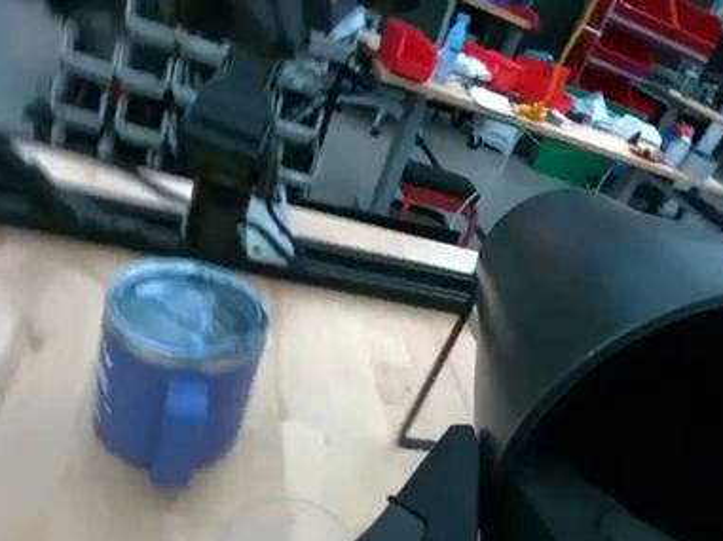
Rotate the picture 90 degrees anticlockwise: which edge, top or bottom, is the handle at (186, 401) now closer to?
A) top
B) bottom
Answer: B) bottom
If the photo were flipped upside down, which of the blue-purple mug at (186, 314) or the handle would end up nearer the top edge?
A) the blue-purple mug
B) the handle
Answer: B) the handle
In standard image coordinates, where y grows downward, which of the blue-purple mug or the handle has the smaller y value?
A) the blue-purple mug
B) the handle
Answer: A) the blue-purple mug
